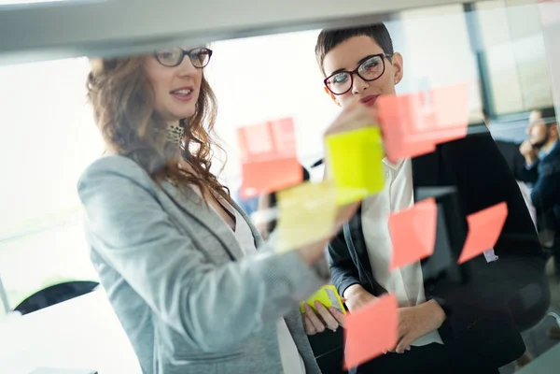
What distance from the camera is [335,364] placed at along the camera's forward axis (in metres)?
0.87

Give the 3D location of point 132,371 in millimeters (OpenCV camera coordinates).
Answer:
(-211, 263, 700)

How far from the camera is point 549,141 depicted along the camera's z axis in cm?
121

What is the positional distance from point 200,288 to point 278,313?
13 centimetres

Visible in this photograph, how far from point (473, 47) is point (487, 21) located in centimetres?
8

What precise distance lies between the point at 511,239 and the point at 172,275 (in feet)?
2.67

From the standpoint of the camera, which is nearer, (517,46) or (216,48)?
(216,48)

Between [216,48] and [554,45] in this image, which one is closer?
[216,48]

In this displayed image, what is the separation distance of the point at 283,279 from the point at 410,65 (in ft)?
1.70

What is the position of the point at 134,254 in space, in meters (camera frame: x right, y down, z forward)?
(-0.18, 0.09, 0.62)

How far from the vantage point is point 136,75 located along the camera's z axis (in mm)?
644

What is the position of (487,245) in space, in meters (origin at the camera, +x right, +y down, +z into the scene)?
(0.45, 0.13, 1.06)

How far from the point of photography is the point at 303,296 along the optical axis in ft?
2.30

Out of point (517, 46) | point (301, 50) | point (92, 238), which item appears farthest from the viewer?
point (517, 46)

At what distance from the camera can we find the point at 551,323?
1.17 meters

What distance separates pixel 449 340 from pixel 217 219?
0.59 m

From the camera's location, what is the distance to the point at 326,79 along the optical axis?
844 mm

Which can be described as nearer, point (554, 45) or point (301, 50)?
point (301, 50)

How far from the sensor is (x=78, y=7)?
1.96ft

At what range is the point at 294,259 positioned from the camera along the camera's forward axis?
662 mm

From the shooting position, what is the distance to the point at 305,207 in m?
0.72

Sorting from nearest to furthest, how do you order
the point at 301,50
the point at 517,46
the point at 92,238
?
the point at 92,238, the point at 301,50, the point at 517,46

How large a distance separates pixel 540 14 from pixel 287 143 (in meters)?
0.83
